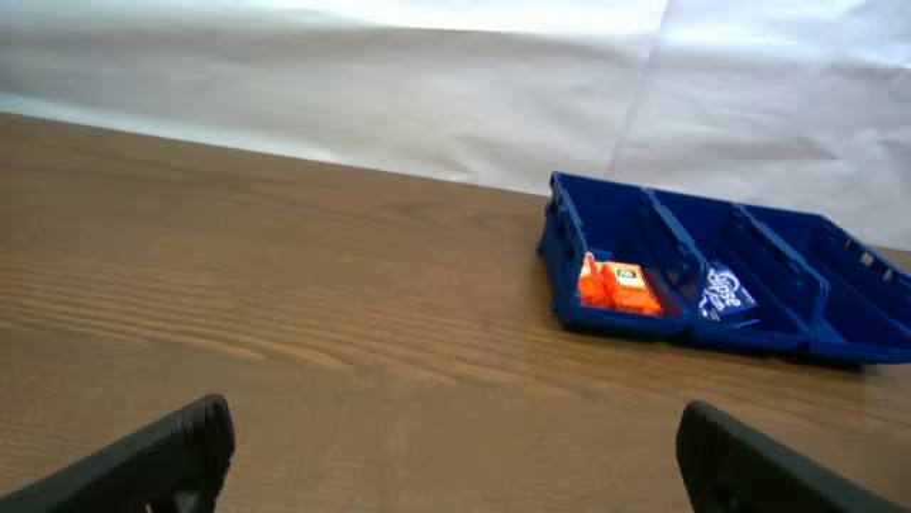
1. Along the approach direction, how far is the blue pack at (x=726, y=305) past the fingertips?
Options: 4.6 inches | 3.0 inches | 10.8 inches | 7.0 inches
10.8 inches
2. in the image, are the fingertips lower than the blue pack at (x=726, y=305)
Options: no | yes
yes
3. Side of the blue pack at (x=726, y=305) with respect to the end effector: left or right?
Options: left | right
right
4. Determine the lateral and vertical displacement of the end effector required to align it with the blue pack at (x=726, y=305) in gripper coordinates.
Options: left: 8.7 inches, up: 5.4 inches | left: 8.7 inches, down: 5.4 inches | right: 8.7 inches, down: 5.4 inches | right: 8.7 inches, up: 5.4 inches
right: 8.7 inches, down: 5.4 inches
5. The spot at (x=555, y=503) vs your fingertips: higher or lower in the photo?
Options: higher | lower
lower
